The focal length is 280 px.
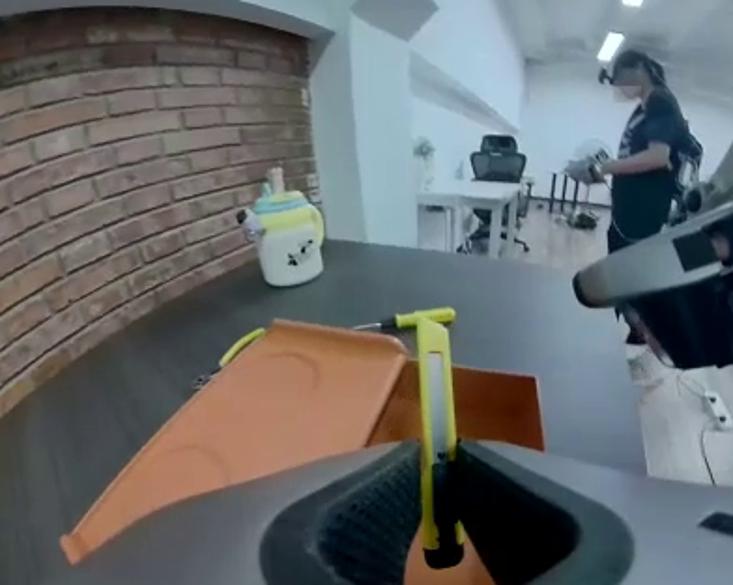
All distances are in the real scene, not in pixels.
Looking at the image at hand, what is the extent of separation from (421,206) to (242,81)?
3.970 ft

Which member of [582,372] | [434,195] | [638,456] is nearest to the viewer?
[638,456]

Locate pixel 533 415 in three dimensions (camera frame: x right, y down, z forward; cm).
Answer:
(11.8, 9.1, 16.9)

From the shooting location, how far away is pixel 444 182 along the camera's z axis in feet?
6.627

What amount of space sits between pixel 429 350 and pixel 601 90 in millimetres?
6294

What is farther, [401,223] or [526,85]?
[526,85]

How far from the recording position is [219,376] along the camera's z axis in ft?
0.726

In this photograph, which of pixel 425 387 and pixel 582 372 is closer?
pixel 425 387

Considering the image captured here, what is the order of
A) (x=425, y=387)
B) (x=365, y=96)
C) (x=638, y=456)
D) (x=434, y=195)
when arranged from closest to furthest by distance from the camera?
1. (x=425, y=387)
2. (x=638, y=456)
3. (x=365, y=96)
4. (x=434, y=195)

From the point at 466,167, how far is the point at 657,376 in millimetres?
2286

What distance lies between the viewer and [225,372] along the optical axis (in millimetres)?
224

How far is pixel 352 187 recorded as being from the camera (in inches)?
38.85

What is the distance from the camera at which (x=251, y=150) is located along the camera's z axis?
804 millimetres

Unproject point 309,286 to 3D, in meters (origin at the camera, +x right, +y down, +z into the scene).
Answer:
(-0.105, -0.011, 0.530)

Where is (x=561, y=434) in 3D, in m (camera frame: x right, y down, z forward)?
(0.163, 0.125, 0.187)

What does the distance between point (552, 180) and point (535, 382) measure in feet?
17.011

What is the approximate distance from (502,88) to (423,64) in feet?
7.510

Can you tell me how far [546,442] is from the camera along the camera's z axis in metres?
0.186

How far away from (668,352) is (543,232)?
373.9 cm

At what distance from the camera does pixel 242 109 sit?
742mm

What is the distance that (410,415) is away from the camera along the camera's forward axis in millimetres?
235

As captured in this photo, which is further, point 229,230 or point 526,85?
point 526,85

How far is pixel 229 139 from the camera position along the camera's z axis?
0.738 meters
